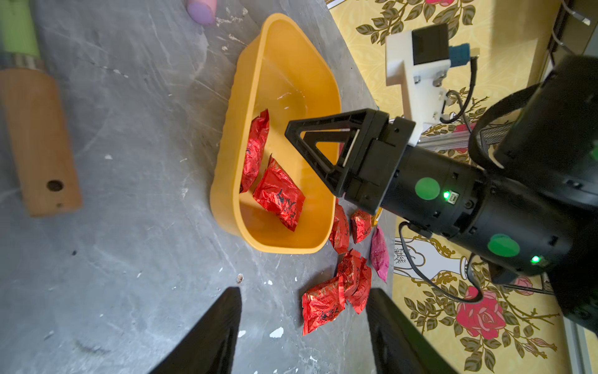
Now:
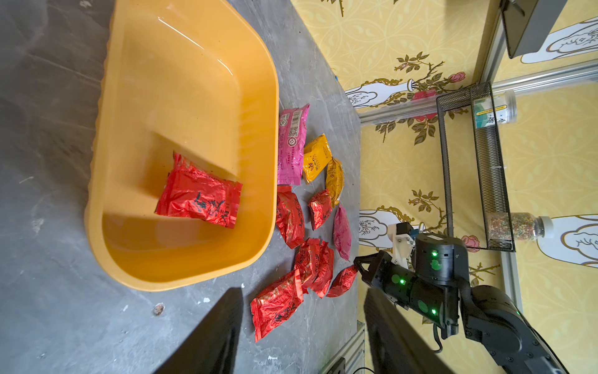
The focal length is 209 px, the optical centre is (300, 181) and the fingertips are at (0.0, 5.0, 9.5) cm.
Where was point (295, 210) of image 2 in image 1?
[342, 220]
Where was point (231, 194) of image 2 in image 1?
[298, 201]
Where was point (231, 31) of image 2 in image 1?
[311, 67]
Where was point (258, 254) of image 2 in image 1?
[320, 245]
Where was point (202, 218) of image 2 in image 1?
[278, 211]
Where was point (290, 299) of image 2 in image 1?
[335, 302]
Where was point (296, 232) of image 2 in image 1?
[342, 241]
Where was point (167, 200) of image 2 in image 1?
[260, 189]
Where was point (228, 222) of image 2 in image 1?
[292, 222]
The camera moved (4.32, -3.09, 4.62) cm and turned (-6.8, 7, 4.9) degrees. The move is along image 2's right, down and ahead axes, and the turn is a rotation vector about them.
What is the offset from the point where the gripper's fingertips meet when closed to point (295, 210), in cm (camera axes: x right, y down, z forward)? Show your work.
In image 1: (342, 220)
Lens distortion: small
Without the rotation = (342, 220) rotated by (6.8, -7, -4.9) degrees = (318, 192)
Shift in x = 318 - 295 = 23 px
Pixels from centre = 318 - 300 = 18 px
Depth = (focal length * move right - pixels from centre * move ahead) / shift = (209 * 4.32 - 18 * 4.62) / 23 = (902.88 - 83.16) / 23 = 819.72 / 23 = 35.6 cm
Right of the camera: about -0.7 cm
Down from the camera: about 4.6 cm
Offset = (right, down, depth) - fingertips = (-0.7, 4.6, 35.6) - (0.0, 5.0, 9.5) = (-0.7, -0.4, 26.1) cm
Is that point where the fingertips would close? no
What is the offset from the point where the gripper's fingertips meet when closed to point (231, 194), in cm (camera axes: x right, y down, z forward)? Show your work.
In image 1: (298, 201)
Lens distortion: small
Without the rotation = (298, 201) rotated by (6.8, -7, -4.9) degrees = (273, 177)
Shift in x = 273 - 231 = 42 px
Pixels from centre = 273 - 300 = -27 px
Depth = (focal length * move right - pixels from centre * move ahead) / shift = (209 * 4.32 - (-27) * 4.62) / 42 = (902.88 - (-124.74)) / 42 = 1027.62 / 42 = 24.5 cm
Right of the camera = (x - centre x) * depth / focal length = (231 - 300) * 24.5 / 209 = -8.1 cm
Down from the camera = (y - centre y) * depth / focal length = (194 - 181) * 24.5 / 209 = 1.5 cm
Offset = (right, down, depth) - fingertips = (-8.1, 1.5, 24.5) - (0.0, 5.0, 9.5) = (-8.1, -3.5, 15.0) cm
Is that point where the fingertips would close? no
